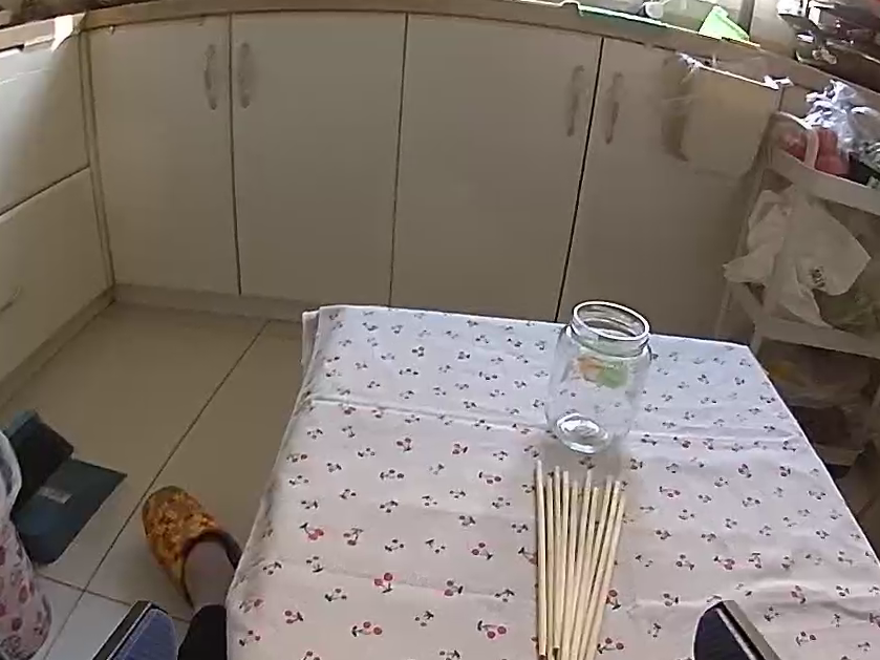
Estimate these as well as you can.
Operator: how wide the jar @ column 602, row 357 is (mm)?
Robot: approximately 83 mm
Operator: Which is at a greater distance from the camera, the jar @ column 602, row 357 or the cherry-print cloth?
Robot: the jar
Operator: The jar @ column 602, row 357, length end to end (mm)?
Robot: approximately 136 mm
